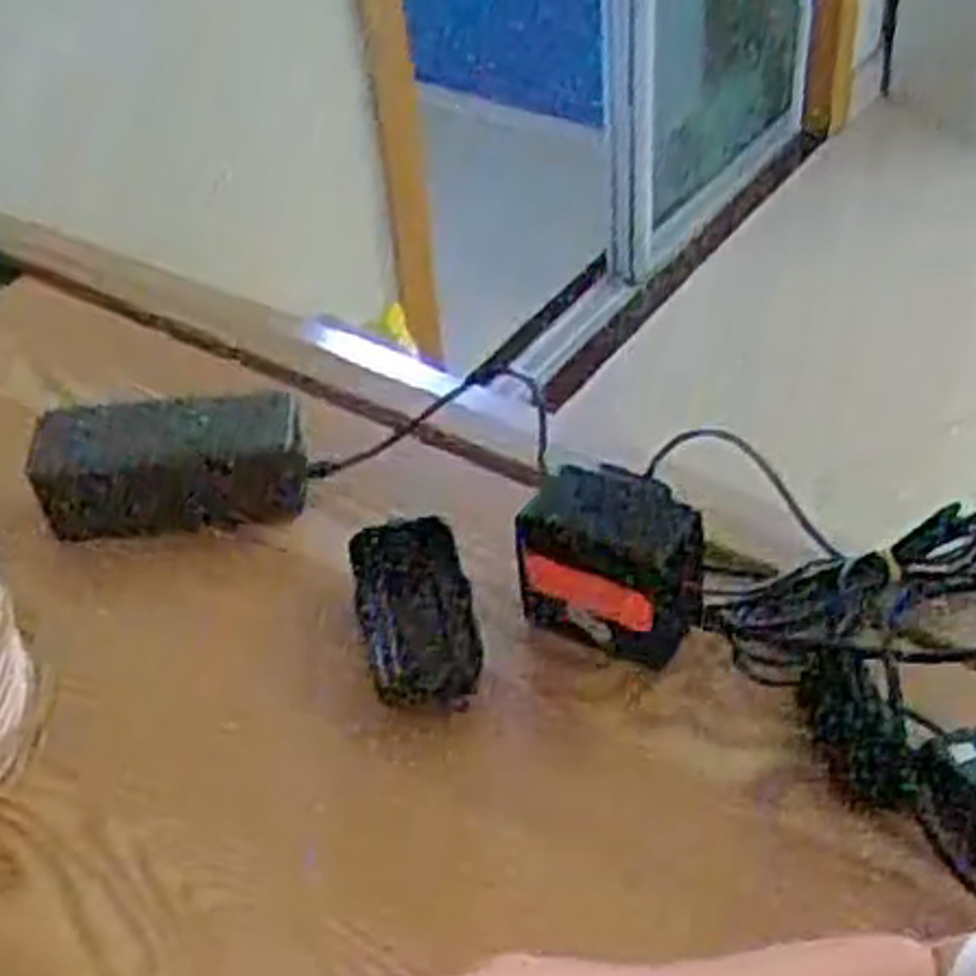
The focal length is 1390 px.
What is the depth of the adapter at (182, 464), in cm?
75.1
